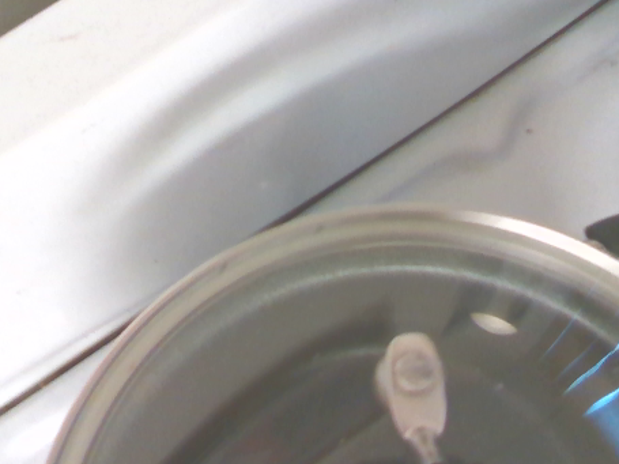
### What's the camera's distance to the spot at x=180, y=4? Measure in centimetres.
about 22 cm

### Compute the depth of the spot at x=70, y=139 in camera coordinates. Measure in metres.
about 0.22 m

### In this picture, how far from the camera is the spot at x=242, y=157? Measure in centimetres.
about 28 cm

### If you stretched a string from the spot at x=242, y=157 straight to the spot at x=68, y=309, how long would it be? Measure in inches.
about 3 in

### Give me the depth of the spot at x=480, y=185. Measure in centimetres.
about 33 cm

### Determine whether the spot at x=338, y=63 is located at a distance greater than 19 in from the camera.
nope

